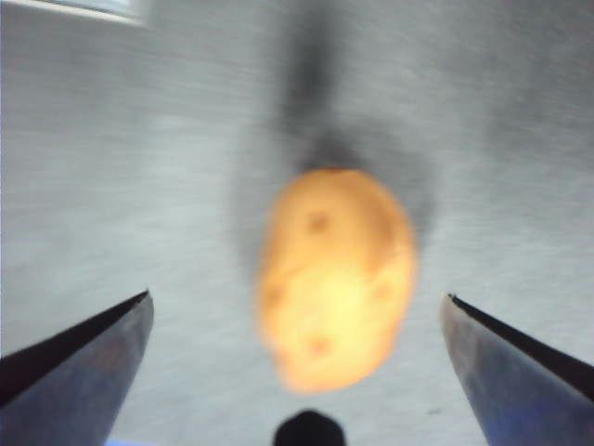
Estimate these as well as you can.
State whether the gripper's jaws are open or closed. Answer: Open
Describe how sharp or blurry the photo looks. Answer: The photo is blurry, with soft edges and little fine detail.
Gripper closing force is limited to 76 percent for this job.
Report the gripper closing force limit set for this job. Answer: The gripper closing force is limited to 76 percent.
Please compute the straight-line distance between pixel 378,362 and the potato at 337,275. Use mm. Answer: 47 mm
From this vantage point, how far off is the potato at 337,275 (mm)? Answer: 158 mm
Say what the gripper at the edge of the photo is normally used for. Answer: Grasping and holding objects
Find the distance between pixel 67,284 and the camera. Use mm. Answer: 235 mm
